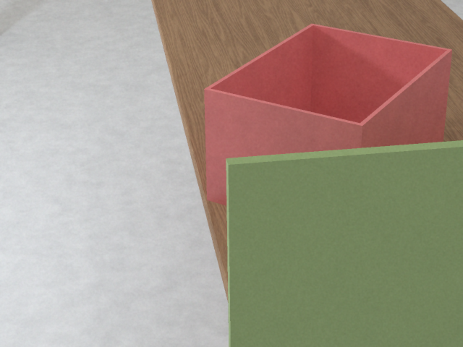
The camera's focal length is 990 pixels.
Looking at this photo, what's the depth of the point at [209, 130]? (Unit: m) Reply in plain English.
Estimated at 1.74 m.
Which of the point at [96, 309] and the point at [276, 318] is at the front, depth-wise? Reply in plain English.
Pretty sure it's the point at [276, 318].
closer one? the point at [419, 132] / the point at [130, 216]
Reply in plain English.
The point at [419, 132], it seems.
Find the depth of the point at [213, 282]. (Unit: m) Reply in plain English.
Depth: 2.83 m.
Checking: how far is the point at [440, 97] from my camera right now? (Unit: m) Reply in plain English.
Its depth is about 1.87 m.
